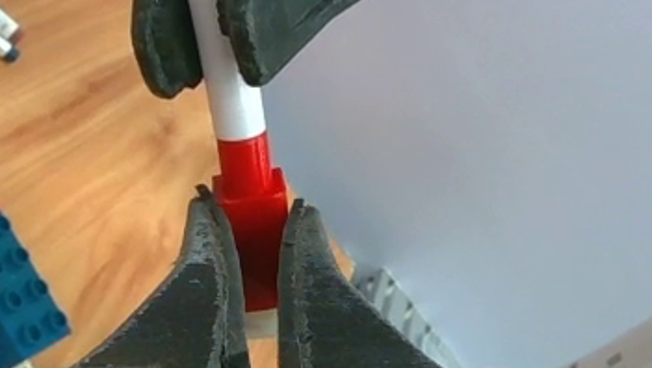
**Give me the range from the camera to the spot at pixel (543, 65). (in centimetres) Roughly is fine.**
around 68cm

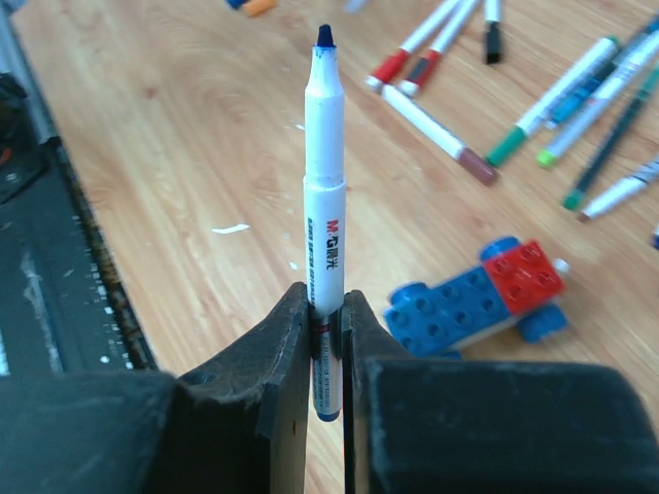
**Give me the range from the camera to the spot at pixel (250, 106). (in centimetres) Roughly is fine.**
around 41cm

